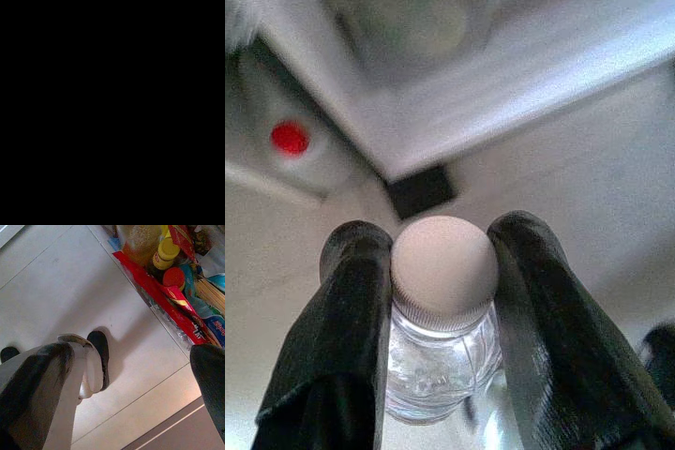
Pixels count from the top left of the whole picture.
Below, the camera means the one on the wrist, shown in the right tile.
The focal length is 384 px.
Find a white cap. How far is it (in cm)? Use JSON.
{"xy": [440, 271], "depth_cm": 8.8}
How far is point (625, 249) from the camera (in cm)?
65.3
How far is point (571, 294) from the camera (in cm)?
6.7
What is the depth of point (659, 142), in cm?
65.6
